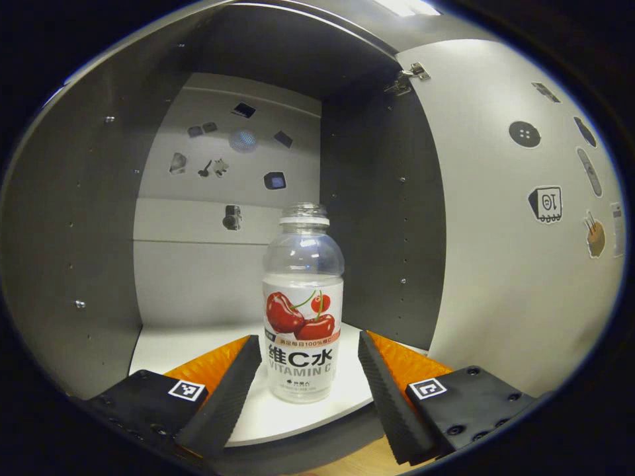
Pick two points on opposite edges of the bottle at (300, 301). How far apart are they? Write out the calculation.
True span ≈ 5.8 cm
Edge pixels: (264, 301), (341, 303)
Span in pixels = √((341 - 264)² + (303 - 301)²) = 77 px
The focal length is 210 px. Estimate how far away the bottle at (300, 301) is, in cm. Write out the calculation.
Distance from the camera = focal length × true span / span in pixels = 210 × 5.8 / 77 = 15.8 cm
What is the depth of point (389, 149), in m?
0.311
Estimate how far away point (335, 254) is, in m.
0.160
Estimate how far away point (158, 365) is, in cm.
16.8
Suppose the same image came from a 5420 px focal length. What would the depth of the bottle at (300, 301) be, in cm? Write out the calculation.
Distance from the camera = focal length × true span / span in pixels = 5420 × 5.8 / 77 = 408.3 cm
